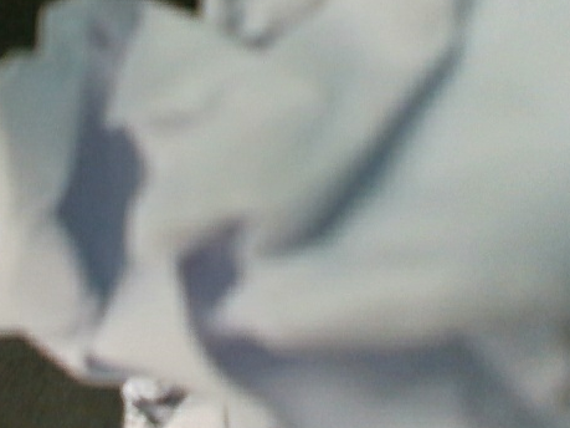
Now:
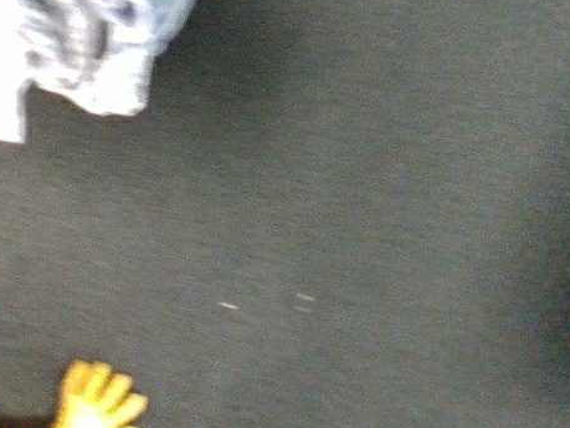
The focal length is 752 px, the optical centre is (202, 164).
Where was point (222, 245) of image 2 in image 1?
out of view
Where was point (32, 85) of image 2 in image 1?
out of view
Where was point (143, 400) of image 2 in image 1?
out of view
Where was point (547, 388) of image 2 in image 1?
out of view
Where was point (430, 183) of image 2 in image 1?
out of view
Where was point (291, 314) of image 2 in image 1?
out of view
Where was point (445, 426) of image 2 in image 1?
out of view
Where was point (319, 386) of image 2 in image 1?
out of view
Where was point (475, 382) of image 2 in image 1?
out of view
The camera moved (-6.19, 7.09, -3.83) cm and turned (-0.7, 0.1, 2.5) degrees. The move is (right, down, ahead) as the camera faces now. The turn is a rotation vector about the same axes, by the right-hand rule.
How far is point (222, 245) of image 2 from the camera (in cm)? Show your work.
In image 1: out of view, so can't triangulate
Depth ~ 21.3 cm
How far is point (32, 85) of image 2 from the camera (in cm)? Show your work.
In image 1: out of view, so can't triangulate
Depth ~ 21.4 cm
